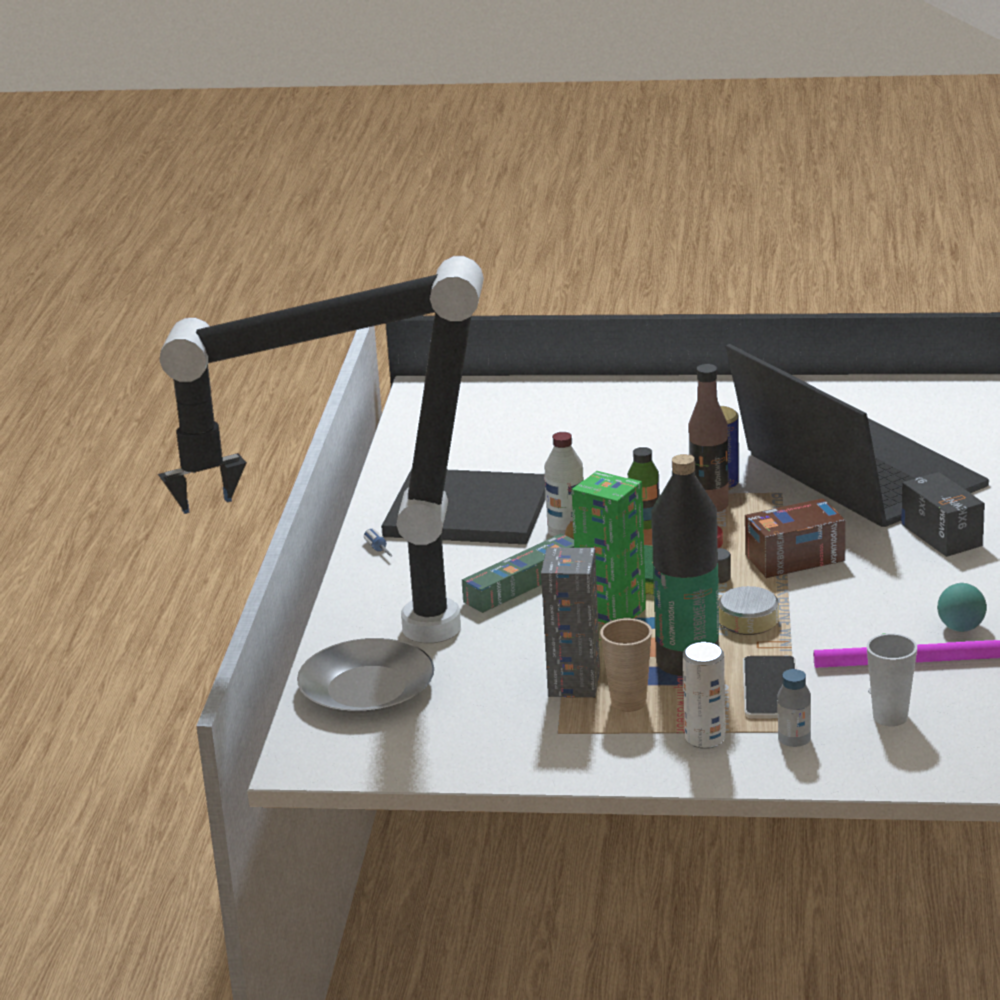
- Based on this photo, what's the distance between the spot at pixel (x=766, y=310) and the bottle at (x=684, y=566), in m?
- ~2.97 m
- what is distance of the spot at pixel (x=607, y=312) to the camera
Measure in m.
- ~6.19 m
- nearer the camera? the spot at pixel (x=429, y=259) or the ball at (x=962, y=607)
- The ball at (x=962, y=607)
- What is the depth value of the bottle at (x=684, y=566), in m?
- ~3.27 m
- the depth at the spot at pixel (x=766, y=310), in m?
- ~6.15 m
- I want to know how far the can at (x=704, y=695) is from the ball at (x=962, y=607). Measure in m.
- ~0.45 m
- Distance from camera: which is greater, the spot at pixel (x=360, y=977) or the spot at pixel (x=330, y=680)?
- The spot at pixel (x=360, y=977)
